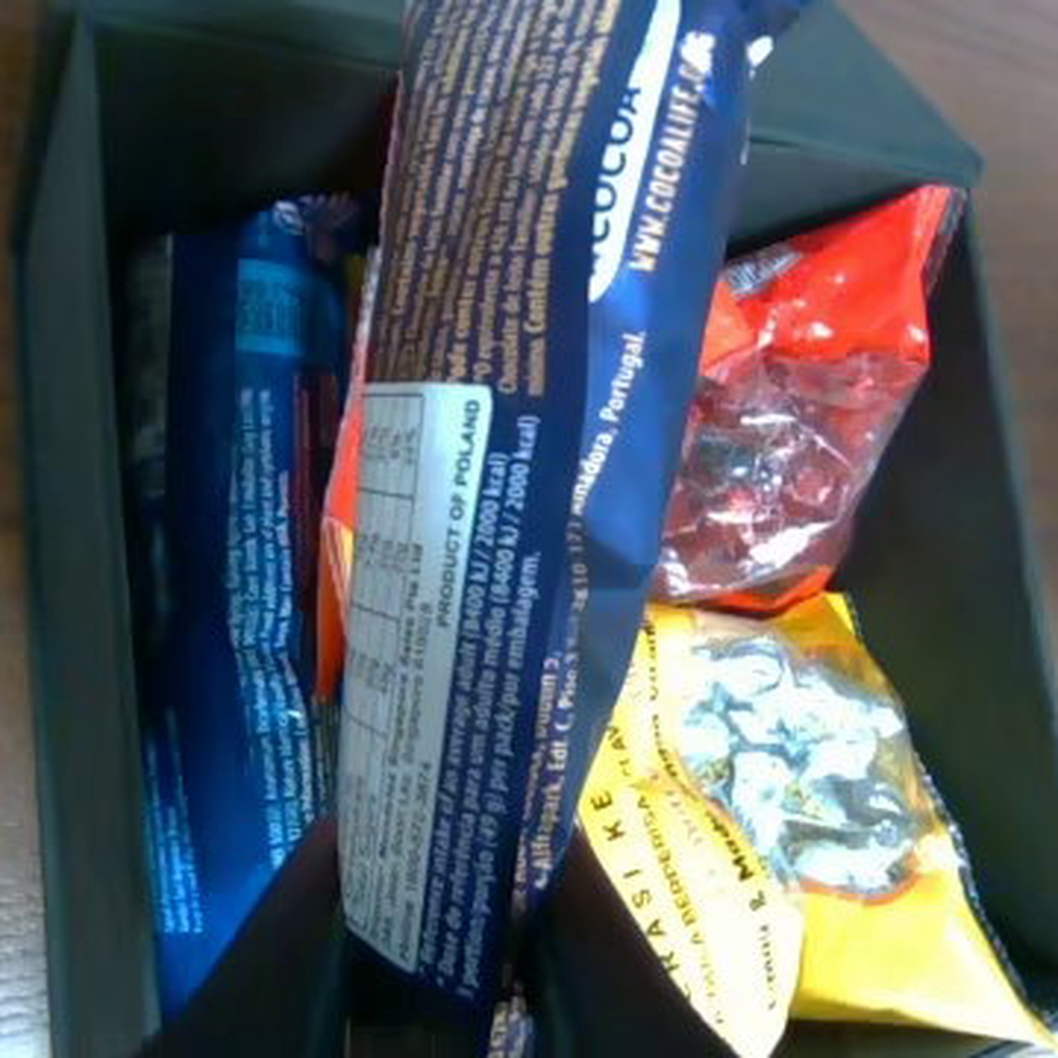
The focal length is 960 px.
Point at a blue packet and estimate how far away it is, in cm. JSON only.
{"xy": [562, 171], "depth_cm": 6.5}
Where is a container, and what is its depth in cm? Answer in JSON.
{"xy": [210, 107], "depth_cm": 15.0}
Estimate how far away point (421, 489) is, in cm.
6.8
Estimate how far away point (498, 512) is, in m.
0.065
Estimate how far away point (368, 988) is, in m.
0.072
